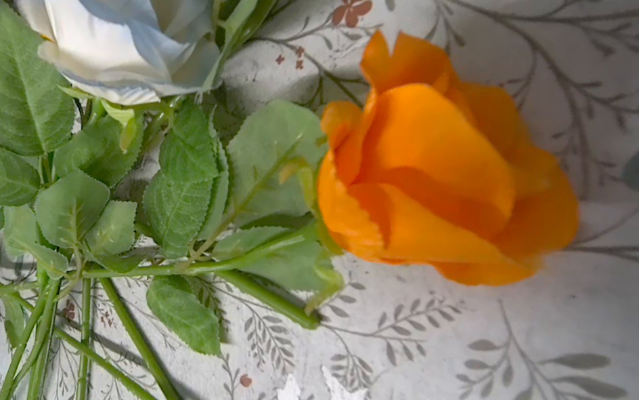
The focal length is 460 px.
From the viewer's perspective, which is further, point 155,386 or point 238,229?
point 155,386

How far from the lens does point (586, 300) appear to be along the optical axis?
0.149 m

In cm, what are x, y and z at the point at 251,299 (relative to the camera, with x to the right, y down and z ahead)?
(-3.2, 4.2, 20.6)

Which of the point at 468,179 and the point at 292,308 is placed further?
the point at 292,308

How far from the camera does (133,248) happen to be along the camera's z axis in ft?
0.775

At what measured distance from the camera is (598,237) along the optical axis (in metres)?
0.149

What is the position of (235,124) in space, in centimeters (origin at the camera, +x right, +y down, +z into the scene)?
(-4.1, -3.3, 21.5)

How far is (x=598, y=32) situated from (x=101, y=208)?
0.203 m

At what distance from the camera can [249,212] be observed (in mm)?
185

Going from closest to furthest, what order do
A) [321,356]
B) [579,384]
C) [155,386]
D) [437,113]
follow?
[437,113] → [579,384] → [321,356] → [155,386]

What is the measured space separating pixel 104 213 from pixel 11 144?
0.209ft

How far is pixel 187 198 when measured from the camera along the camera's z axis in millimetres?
187

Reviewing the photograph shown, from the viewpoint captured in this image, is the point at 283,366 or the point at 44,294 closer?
the point at 283,366

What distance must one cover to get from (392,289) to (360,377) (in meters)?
0.034

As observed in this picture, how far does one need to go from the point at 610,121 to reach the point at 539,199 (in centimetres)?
3.4

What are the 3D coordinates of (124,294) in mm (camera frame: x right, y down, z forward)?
(-117, 53, 253)

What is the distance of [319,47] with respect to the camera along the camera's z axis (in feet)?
0.641

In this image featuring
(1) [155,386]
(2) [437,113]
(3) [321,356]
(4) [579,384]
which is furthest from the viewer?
(1) [155,386]

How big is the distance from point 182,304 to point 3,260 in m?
0.251

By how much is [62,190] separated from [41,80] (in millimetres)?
49

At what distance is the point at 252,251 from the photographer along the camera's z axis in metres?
0.186

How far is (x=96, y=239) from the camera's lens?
229mm

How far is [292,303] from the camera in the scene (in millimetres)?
193
